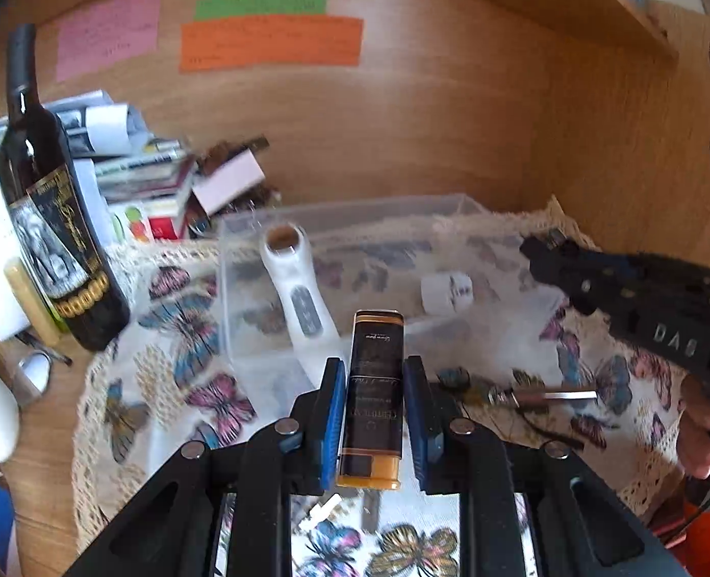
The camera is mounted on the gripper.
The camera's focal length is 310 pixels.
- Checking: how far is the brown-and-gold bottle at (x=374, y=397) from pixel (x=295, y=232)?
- 0.168 metres
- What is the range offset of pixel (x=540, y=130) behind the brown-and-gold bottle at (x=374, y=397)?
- 0.288 metres
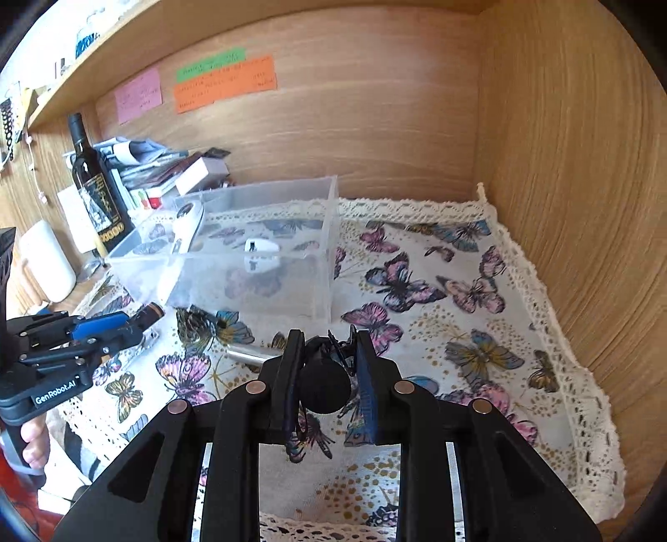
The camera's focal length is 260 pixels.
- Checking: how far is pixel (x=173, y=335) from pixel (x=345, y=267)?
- 0.196 metres
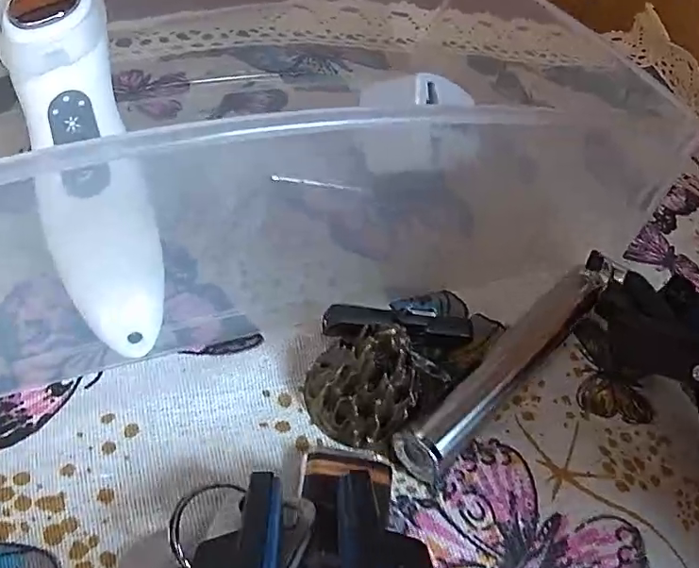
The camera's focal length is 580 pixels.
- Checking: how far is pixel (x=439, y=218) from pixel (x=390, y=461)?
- 0.067 metres
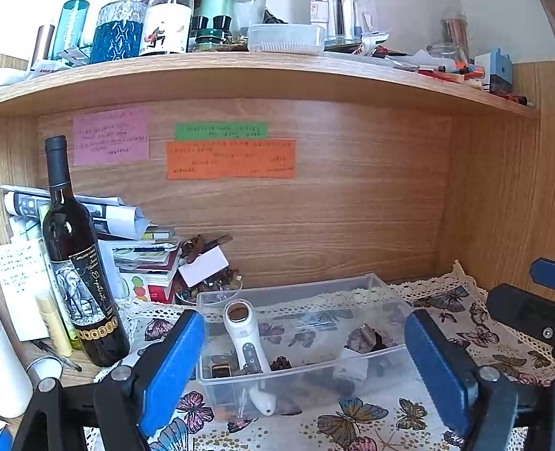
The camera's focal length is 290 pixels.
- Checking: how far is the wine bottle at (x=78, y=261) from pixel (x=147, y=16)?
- 0.267 metres
